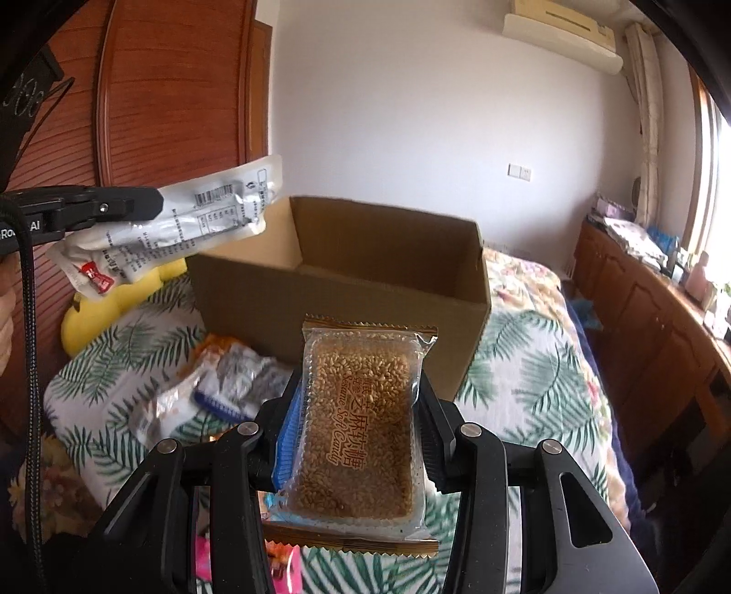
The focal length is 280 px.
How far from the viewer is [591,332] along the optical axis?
119.1 centimetres

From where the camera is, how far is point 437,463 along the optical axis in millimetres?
70

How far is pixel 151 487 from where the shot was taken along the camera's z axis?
47 mm

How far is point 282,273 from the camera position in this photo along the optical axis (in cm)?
22.4

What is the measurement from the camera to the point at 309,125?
1854 mm

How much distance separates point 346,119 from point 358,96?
0.676ft

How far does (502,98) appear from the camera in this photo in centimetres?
133.1

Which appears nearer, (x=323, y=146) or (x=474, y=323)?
(x=474, y=323)

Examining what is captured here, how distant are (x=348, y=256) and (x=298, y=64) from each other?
2148 mm

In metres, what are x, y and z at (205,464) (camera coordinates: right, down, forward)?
(-0.045, 0.047, 0.064)

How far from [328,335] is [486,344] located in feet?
0.926

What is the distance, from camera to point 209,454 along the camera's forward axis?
68 mm

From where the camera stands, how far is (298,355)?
28.0 centimetres

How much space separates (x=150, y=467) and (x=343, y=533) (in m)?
0.060

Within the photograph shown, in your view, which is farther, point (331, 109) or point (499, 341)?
point (331, 109)

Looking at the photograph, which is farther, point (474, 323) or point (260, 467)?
point (474, 323)

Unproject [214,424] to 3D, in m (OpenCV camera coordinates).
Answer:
(-0.137, 0.116, 0.225)

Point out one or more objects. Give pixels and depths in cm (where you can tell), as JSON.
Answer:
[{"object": "cloth", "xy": [526, 366], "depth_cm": 30.3}, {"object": "clear sesame candy pack", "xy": [361, 421]}]
